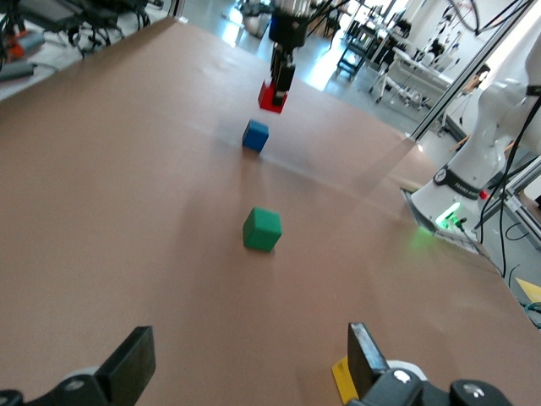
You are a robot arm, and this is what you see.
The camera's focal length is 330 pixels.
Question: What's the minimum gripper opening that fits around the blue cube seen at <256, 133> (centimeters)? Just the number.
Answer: 5.3

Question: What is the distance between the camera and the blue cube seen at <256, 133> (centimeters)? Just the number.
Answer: 77.7

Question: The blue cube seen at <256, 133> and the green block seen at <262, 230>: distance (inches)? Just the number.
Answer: 12.8

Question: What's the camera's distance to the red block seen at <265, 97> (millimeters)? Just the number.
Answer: 680

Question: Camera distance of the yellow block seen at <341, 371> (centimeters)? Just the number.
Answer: 43.7

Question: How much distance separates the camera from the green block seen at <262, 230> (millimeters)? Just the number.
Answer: 532

